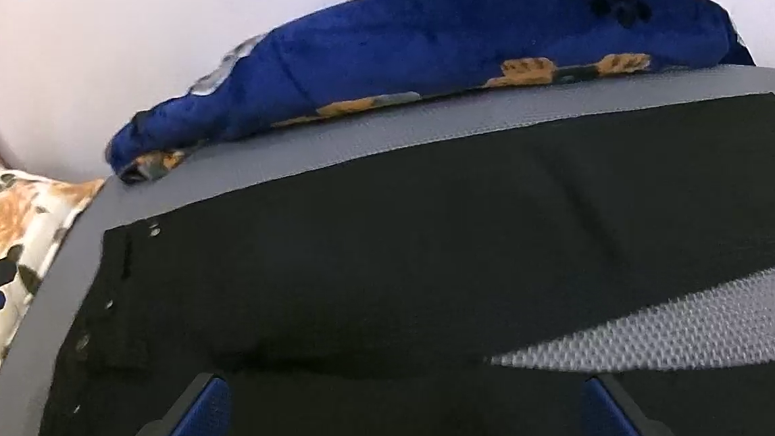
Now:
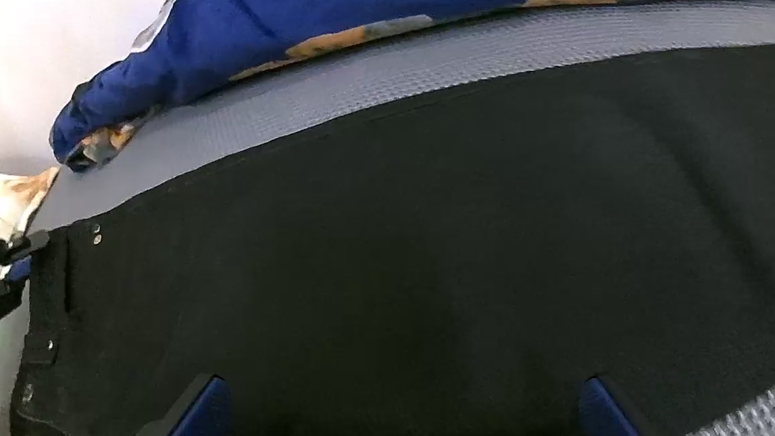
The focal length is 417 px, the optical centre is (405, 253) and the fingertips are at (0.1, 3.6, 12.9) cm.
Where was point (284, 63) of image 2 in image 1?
[314, 118]
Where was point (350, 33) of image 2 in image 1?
[363, 101]
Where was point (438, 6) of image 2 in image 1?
[423, 86]
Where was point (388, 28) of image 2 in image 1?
[389, 99]
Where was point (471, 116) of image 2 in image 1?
[437, 163]
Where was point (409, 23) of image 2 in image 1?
[403, 97]
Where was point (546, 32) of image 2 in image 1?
[499, 105]
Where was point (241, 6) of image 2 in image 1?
[287, 72]
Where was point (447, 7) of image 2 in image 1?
[430, 87]
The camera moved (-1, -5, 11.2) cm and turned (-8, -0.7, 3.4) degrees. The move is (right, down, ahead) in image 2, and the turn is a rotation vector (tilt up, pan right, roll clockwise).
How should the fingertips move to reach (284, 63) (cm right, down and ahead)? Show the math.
In image 1: (314, 118)
Lens distortion: too large to triangulate
Depth ~ 29.1 cm
Right of the camera ~ -9.4 cm
Down from the camera ~ -14.9 cm
From the fingertips = (right, down, depth) - fingertips = (-9.4, -14.9, 29.1) - (0.1, 3.6, 12.9) = (-9.5, -18.5, 16.2) cm
Between the fingers? no
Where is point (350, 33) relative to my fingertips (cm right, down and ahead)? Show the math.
In image 1: (363, 101)
Lens distortion: too large to triangulate
Depth ~ 25.9 cm
Right of the camera ~ -3.8 cm
Down from the camera ~ -15.3 cm
From the fingertips = (right, down, depth) - fingertips = (-3.8, -15.3, 25.9) - (0.1, 3.6, 12.9) = (-3.9, -18.9, 13.0) cm
Between the fingers? no
